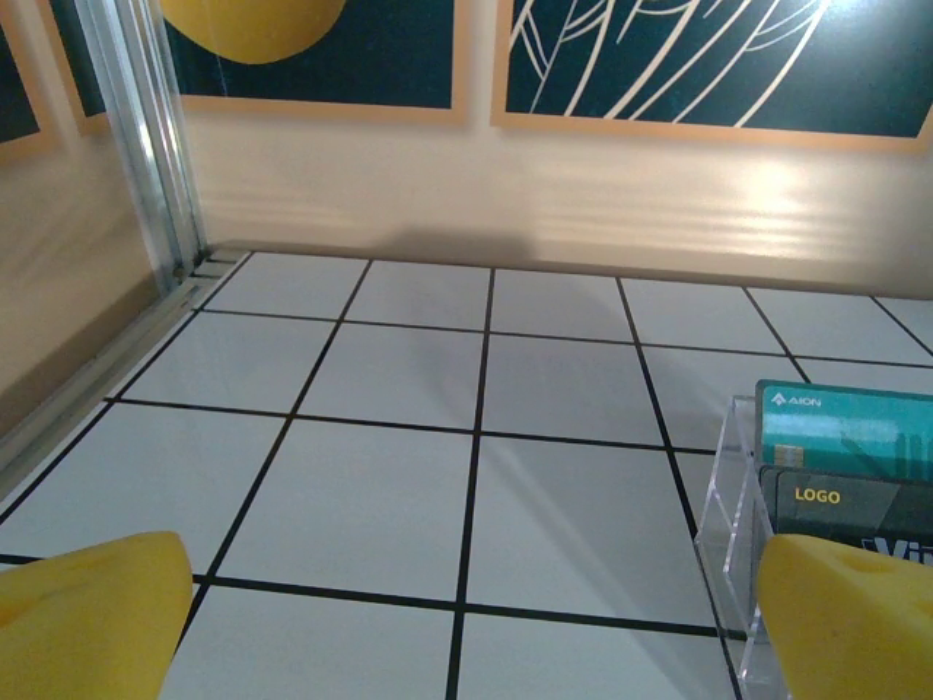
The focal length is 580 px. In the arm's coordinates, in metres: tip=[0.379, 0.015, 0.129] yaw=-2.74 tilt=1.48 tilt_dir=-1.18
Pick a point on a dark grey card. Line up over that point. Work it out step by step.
Dark grey card: pixel (859, 508)
Spot straight below the gripper: below the image
Error right in the image ≈ 0.139 m
Error up in the image ≈ 0.079 m
Image right, in the arm's axes = (cos(yaw), sin(yaw)) = (cos(-2.74), sin(-2.74)) = (-0.920, -0.391)
Image up, in the arm's axes = (-sin(yaw), cos(yaw)) = (0.391, -0.920)
Move = error right · image right + error up · image up = 0.139 · (-0.920, -0.391) + 0.079 · (0.391, -0.920) = (-0.097, -0.127) m
New position = tip + move = (0.379, 0.015) + (-0.097, -0.127) = (0.282, -0.112) m
Distance to move = √((-0.097)² + (-0.127)²) = 0.160 m
Already lined up (within 0.02 m)? 0.160 ≥ 0.02, so no
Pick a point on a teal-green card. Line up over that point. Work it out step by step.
Teal-green card: pixel (852, 430)
Spot straight below the gripper: below the image
Error right in the image ≈ 0.149 m
Error up in the image ≈ 0.108 m
Image right, in the arm's axes = (cos(yaw), sin(yaw)) = (cos(-2.74), sin(-2.74)) = (-0.920, -0.391)
Image up, in the arm's axes = (-sin(yaw), cos(yaw)) = (0.391, -0.920)
Move = error right · image right + error up · image up = 0.149 · (-0.920, -0.391) + 0.108 · (0.391, -0.920) = (-0.095, -0.158) m
New position = tip + move = (0.379, 0.015) + (-0.095, -0.158) = (0.284, -0.143) m
Distance to move = √((-0.095)² + (-0.158)²) = 0.184 m
Already lined up (within 0.02 m)? 0.184 ≥ 0.02, so no
